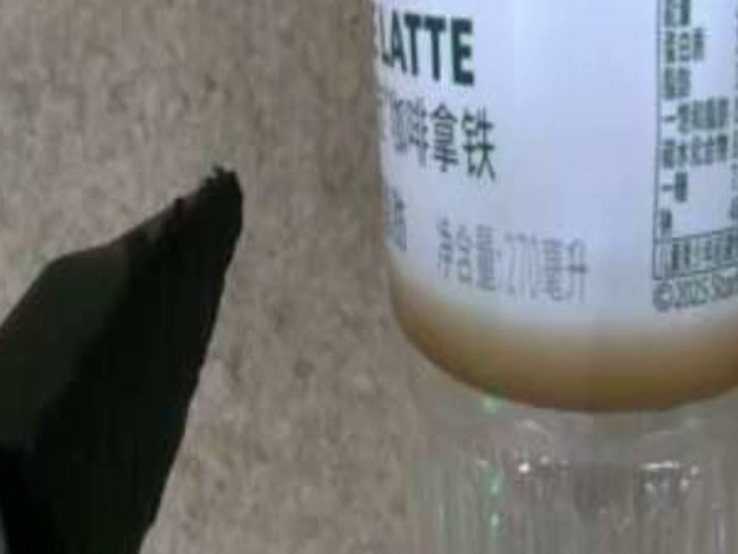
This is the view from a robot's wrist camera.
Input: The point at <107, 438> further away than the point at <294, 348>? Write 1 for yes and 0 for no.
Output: 0
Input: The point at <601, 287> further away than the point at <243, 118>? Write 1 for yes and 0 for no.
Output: 0
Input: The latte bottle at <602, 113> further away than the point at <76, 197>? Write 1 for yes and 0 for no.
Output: 0
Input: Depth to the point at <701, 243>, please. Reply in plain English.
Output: Maybe 8.6 cm.
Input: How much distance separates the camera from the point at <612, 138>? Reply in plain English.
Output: Close to 8.3 cm.
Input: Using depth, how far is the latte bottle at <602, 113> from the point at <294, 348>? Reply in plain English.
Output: That's roughly 7.4 cm.
